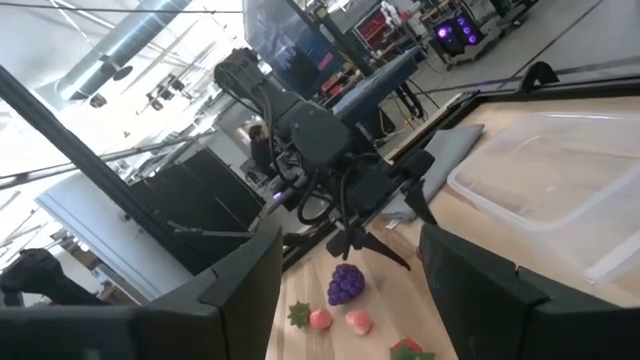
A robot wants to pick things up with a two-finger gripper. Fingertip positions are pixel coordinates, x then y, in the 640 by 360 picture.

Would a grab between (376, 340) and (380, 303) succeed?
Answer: No

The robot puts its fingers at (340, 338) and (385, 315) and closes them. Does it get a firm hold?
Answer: Yes

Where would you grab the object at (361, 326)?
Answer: [[343, 332], [382, 318]]

